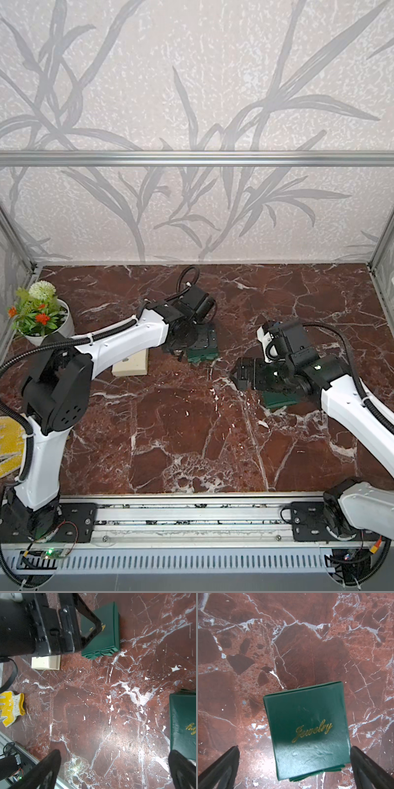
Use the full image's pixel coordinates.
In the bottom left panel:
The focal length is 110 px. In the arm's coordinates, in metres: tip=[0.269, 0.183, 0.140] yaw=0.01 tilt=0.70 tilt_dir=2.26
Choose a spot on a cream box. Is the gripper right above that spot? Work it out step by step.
Cream box: at (46, 662)
Where the gripper would land: (146, 723)
Gap right in the picture ≈ -0.255 m
Gap up in the picture ≈ 0.136 m
Picture right, in the arm's axes = (cos(yaw), sin(yaw)) = (cos(0.01), sin(0.01)) = (1.000, 0.010)
Picture up, in the arm's axes = (-sin(yaw), cos(yaw)) = (-0.010, 1.000)
Move = gap right × picture right + gap up × picture up = -0.255 × (1.000, 0.010) + 0.136 × (-0.010, 1.000) = (-0.256, 0.133) m
Target = tip + move = (0.269, 0.183) + (-0.256, 0.133) = (0.013, 0.316) m
Length of the move = √((-0.256)² + 0.133²) = 0.288 m
Lined up (within 0.02 m)? 0.288 ≥ 0.02, so no
